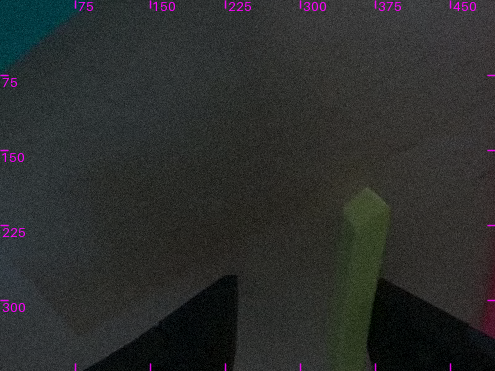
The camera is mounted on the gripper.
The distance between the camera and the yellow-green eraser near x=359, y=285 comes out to 4in.
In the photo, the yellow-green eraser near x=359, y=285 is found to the right of the gripper.
